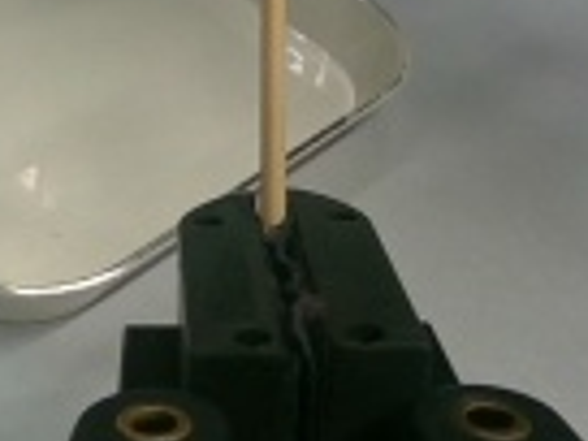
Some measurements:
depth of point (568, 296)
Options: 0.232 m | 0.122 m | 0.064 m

0.232 m

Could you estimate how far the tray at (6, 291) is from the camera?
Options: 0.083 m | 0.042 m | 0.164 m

0.164 m

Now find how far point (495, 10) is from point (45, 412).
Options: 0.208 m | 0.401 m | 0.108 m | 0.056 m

0.208 m

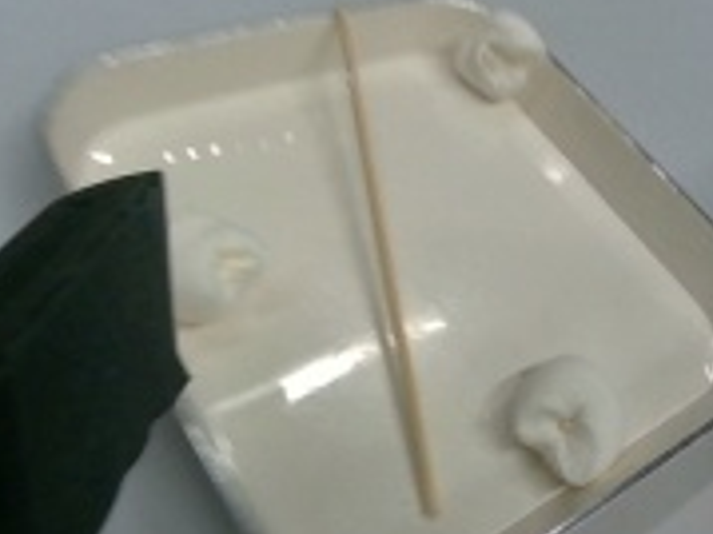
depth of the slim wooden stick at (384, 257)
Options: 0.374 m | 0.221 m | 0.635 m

0.221 m

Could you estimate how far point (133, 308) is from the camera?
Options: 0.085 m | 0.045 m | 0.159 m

0.085 m

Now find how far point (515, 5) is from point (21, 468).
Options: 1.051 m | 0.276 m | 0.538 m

0.276 m

